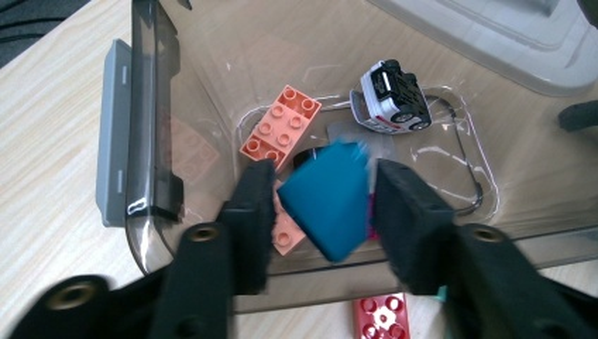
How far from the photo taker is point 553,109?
26.3cm

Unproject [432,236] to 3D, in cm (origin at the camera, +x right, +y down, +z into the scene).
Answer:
(3.3, 1.6, 7.4)

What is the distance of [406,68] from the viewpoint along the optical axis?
0.275 m

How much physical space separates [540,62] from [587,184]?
0.360 feet

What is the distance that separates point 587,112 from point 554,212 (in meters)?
0.082

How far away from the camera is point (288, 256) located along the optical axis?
0.208 metres

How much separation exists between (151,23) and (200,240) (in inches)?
4.33

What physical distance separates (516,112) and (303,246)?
0.713ft

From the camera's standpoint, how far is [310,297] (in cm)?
9.4

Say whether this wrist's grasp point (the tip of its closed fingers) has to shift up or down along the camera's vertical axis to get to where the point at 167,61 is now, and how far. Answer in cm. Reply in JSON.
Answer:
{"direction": "up", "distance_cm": 5.6}

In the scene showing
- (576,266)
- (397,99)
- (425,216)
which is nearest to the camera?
(425,216)

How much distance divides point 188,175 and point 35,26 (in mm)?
1395

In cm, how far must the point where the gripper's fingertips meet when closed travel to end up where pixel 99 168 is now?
9.4

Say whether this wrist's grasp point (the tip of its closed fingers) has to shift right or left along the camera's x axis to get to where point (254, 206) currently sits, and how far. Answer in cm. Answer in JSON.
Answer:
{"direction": "left", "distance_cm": 2.1}

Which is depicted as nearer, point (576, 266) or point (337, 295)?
point (337, 295)

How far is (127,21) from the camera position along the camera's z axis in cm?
29.1

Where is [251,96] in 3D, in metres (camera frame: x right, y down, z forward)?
(-0.040, -0.062, 0.262)

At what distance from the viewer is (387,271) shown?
80 millimetres

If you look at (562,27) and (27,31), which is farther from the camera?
(27,31)

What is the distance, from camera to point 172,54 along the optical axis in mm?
144

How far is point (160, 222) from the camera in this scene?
10.4cm

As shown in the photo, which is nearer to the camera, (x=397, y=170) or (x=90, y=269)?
(x=397, y=170)

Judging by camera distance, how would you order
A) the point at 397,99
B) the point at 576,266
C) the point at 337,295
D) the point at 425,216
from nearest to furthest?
1. the point at 425,216
2. the point at 337,295
3. the point at 397,99
4. the point at 576,266

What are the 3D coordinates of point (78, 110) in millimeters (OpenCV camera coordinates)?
(-188, -50, 259)

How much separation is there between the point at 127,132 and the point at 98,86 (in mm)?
173

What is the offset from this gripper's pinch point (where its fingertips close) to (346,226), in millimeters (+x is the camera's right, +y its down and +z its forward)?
(5, 11, -16)

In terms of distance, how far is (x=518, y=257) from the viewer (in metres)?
0.063
